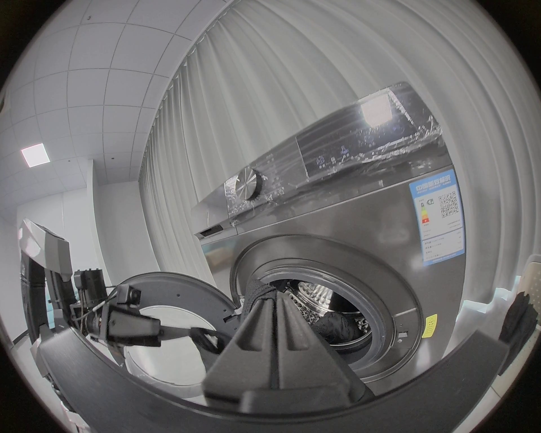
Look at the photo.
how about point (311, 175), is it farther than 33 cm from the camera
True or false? false
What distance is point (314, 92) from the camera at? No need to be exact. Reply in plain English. It's roughly 54 cm from the lens.
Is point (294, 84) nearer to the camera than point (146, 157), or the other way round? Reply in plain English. Going with point (294, 84).
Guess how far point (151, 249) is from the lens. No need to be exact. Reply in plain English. About 296 cm from the camera.
